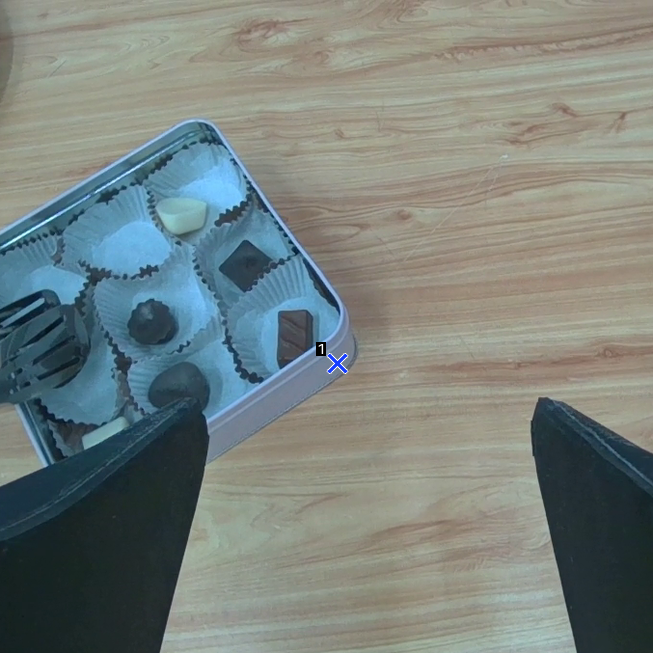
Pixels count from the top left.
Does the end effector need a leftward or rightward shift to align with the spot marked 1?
Hmm, left.

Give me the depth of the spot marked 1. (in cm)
About 37.0 cm.

